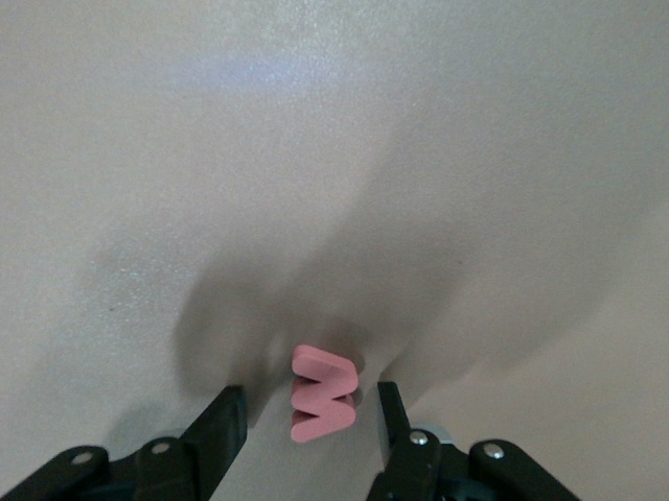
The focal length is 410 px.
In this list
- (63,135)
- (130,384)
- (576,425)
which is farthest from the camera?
(576,425)

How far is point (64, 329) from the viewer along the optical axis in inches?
5.50

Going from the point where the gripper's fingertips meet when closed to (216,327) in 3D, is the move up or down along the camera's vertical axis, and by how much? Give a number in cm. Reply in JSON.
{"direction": "up", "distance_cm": 3.3}

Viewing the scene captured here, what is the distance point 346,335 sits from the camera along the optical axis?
0.149 m

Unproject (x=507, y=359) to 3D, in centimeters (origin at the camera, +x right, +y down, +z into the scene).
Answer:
(6.7, 4.2, 15.7)

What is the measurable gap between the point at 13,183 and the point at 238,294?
0.261ft

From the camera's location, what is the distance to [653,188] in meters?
0.146

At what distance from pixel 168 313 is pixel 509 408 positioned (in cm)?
13.7

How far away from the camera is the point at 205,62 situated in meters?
0.124

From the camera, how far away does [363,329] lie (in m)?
0.149

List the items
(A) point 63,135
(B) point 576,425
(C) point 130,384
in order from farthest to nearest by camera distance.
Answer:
(B) point 576,425 > (C) point 130,384 > (A) point 63,135

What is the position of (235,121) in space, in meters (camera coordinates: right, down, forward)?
(-0.032, -0.042, 0.129)

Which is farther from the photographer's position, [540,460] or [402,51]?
[540,460]

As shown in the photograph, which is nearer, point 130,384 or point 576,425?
point 130,384

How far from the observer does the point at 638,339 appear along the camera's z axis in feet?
0.525

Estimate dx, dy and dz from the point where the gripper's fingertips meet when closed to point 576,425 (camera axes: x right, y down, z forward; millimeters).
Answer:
(111, 13, 3)

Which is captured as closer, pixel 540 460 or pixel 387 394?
pixel 387 394

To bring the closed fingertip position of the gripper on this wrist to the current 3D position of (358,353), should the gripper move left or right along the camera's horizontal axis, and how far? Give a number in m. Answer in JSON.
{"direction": "right", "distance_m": 0.019}

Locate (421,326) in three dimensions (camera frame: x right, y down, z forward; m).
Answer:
(0.032, 0.028, 0.151)

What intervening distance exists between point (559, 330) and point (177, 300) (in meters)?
0.144

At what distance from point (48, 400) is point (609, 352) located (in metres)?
0.215

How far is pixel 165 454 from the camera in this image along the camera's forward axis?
0.108 metres

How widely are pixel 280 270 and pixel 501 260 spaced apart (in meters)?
0.080

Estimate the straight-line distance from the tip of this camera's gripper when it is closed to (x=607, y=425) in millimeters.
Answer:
125

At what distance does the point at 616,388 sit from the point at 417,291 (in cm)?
9.6

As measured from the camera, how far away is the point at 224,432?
13.0 centimetres

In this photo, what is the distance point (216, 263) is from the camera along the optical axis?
0.139 metres
